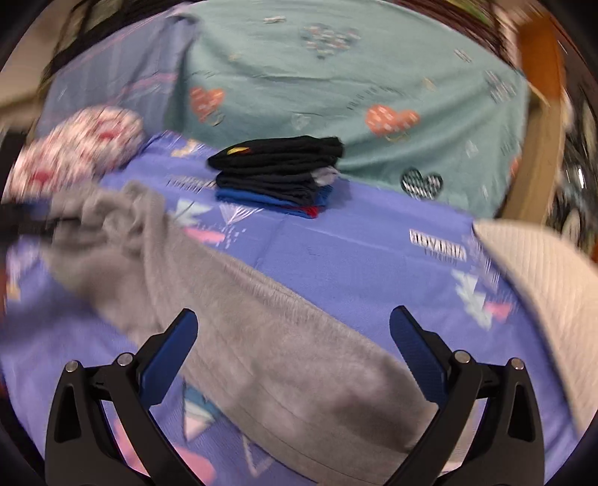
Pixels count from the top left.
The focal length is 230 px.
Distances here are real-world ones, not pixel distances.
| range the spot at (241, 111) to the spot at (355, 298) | 0.632 m |
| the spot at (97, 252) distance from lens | 0.263 m |
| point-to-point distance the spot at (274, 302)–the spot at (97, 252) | 0.294 m |
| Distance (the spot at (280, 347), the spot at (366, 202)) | 0.448 m |
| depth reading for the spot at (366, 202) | 0.549 m |
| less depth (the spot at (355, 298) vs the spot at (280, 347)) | the spot at (280, 347) |
